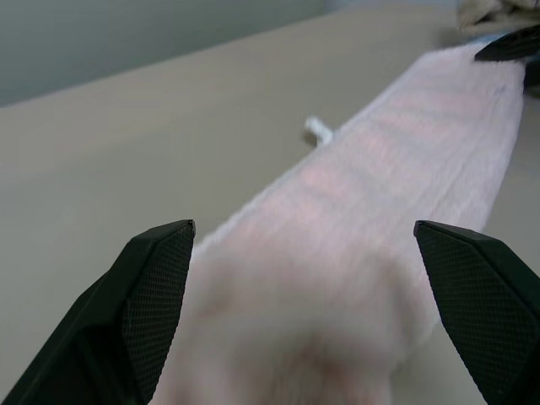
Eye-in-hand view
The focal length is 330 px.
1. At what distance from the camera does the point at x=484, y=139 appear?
240 millimetres
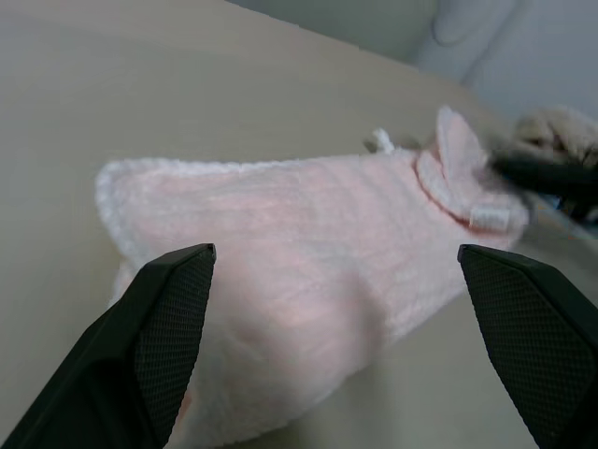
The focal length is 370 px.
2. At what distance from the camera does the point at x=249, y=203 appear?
171 millimetres
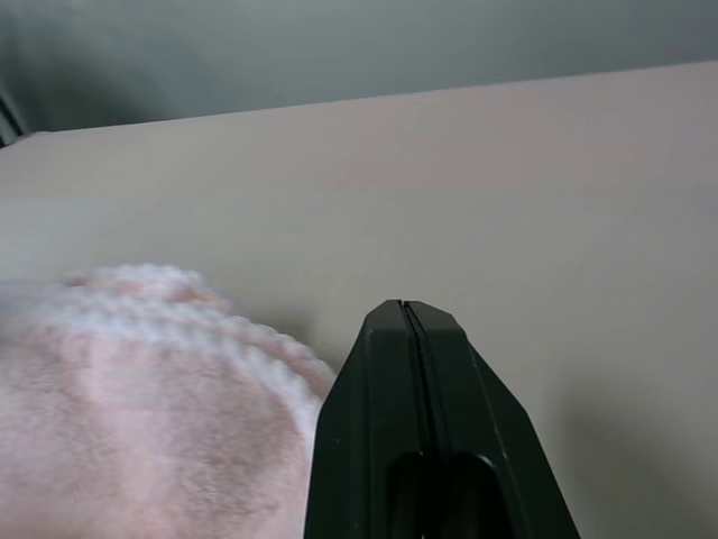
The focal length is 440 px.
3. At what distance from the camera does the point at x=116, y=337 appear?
115 millimetres
